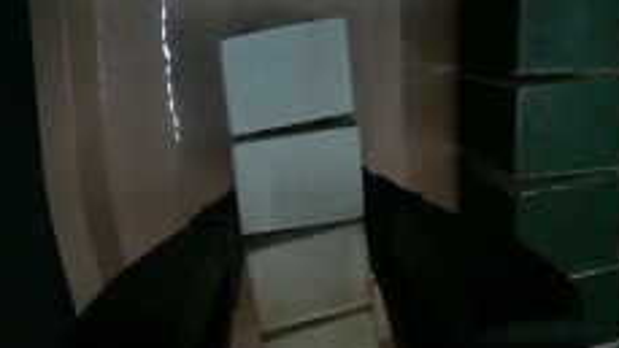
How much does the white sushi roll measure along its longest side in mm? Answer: About 34 mm
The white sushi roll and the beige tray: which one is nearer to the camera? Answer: The white sushi roll
